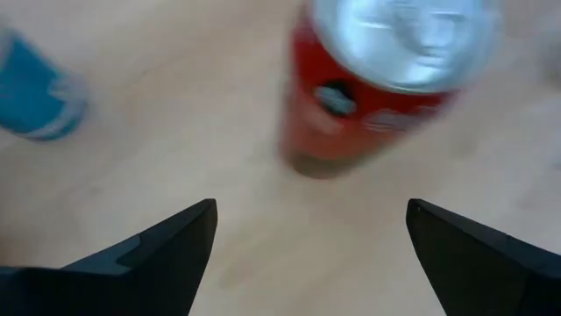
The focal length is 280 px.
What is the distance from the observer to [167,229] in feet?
0.254

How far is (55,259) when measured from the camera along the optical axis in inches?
6.95

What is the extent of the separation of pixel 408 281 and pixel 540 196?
12.2 centimetres

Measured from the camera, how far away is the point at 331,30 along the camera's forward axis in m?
0.085

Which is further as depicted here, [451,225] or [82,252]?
[82,252]

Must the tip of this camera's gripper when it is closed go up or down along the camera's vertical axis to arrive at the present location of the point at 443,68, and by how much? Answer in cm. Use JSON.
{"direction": "up", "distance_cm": 4.7}

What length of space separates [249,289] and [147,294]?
0.422ft

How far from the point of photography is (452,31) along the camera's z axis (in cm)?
8.5

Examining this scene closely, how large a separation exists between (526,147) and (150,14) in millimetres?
308

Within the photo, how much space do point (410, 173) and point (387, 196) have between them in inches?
0.99

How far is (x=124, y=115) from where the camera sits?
0.654ft

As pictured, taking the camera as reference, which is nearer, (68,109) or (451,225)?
(451,225)

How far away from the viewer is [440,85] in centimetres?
8.3

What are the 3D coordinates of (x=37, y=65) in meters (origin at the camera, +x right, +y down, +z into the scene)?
(-0.134, -0.052, 0.154)

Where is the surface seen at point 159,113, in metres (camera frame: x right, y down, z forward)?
(-0.088, -0.034, 0.201)

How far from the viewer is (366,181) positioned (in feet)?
0.660

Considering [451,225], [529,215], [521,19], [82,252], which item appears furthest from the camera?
[521,19]

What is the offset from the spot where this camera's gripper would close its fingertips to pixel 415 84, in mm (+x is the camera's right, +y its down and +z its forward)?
(28, -41, -27)

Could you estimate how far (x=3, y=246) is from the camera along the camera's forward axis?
0.578ft

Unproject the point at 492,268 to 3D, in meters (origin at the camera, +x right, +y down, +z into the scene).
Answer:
(0.050, 0.025, 0.066)

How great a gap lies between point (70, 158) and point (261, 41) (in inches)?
6.26

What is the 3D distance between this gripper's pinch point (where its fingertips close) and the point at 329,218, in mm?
89

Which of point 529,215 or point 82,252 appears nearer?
point 82,252

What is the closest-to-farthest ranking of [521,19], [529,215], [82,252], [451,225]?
[451,225], [82,252], [529,215], [521,19]

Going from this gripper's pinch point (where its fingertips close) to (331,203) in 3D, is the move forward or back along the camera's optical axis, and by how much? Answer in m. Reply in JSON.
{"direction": "forward", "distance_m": 0.087}

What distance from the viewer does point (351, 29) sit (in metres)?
0.084

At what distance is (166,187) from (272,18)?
5.98 inches
